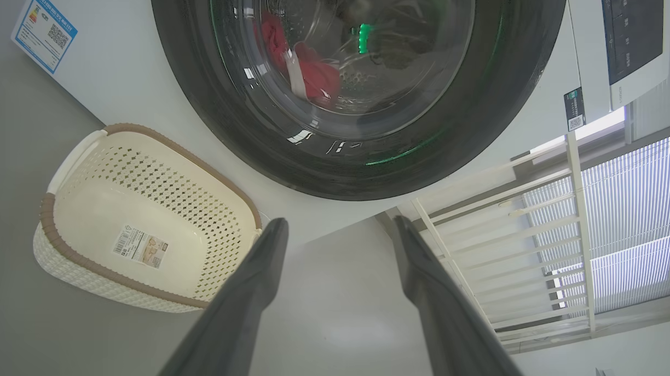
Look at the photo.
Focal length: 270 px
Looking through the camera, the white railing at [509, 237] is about 173.8 centimeters away.
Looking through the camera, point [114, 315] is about 39.1 centimeters away.
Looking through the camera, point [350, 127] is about 45.9 centimeters away.
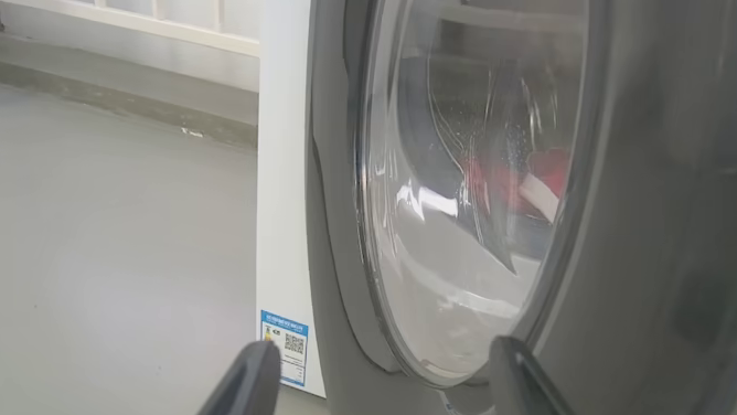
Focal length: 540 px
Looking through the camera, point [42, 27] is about 165.3 centimeters away.
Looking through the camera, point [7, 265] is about 95.1 centimeters away.
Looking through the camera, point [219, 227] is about 114.2 centimeters away.
